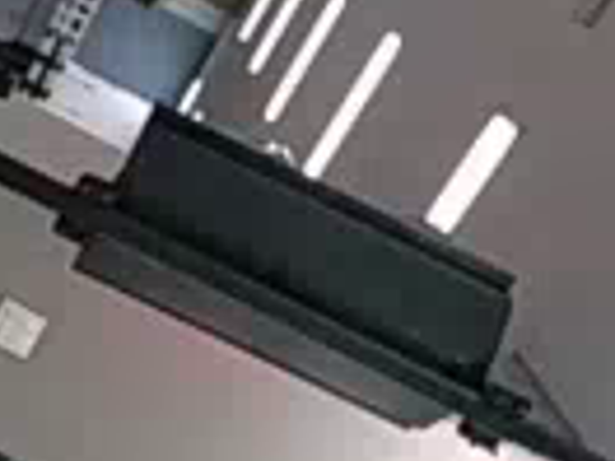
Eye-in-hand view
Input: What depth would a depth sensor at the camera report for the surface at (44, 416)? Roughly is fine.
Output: about 2.4 metres
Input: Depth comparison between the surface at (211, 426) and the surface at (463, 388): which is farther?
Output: the surface at (211, 426)
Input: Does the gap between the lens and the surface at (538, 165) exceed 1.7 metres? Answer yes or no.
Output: yes
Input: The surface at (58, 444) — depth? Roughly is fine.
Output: about 2.5 metres
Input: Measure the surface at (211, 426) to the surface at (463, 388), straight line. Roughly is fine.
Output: about 0.9 metres
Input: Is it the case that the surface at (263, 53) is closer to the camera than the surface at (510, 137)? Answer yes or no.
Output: no
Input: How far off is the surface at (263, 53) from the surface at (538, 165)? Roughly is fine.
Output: about 5.9 metres
